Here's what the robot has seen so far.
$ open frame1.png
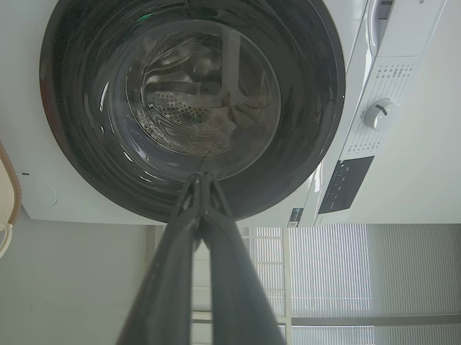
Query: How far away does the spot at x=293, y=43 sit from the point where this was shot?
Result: Somewhere near 34 cm.
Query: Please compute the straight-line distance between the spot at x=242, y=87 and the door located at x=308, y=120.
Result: Estimated: 13 cm.
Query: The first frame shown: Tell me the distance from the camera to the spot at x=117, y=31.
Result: About 33 cm from the camera.
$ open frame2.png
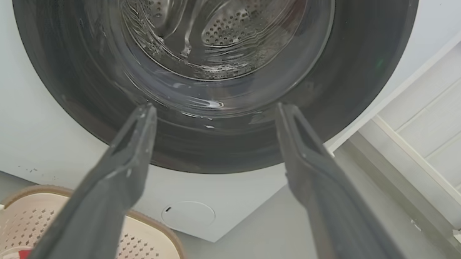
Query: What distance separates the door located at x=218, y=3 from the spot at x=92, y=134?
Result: Around 28 cm.
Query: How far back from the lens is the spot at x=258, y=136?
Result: I'd estimate 50 cm.
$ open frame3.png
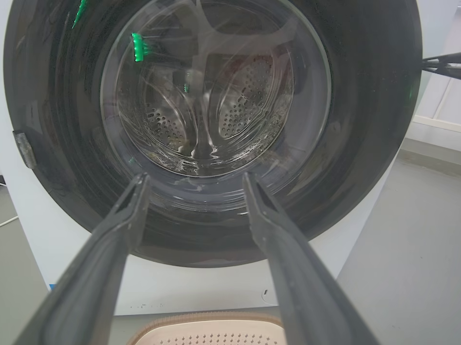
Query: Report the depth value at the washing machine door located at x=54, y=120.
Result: Its depth is about 26 cm.
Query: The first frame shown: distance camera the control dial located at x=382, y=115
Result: 45 cm or so.
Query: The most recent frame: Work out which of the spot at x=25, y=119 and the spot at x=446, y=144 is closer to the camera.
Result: The spot at x=25, y=119 sits closer.
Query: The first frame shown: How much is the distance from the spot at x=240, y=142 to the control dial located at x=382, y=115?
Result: Estimated: 26 cm.
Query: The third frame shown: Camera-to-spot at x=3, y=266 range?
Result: That's 58 cm.
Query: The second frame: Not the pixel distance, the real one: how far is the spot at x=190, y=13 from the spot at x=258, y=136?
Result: Estimated: 22 cm.
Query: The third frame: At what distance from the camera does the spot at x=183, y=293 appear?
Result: The spot at x=183, y=293 sits about 49 cm away.
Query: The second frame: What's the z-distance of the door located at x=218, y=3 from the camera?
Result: I'd say 43 cm.
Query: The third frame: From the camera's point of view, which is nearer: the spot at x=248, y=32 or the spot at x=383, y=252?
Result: The spot at x=248, y=32 is the nearer one.
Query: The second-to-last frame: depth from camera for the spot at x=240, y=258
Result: Roughly 82 cm.
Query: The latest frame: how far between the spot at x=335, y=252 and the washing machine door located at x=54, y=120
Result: About 54 cm, straight-line.
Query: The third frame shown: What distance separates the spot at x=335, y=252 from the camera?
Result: Maybe 51 cm.
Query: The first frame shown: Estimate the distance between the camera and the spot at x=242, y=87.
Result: Maybe 43 cm.
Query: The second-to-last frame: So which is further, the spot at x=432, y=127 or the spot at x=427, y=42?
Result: The spot at x=432, y=127, it's more distant.
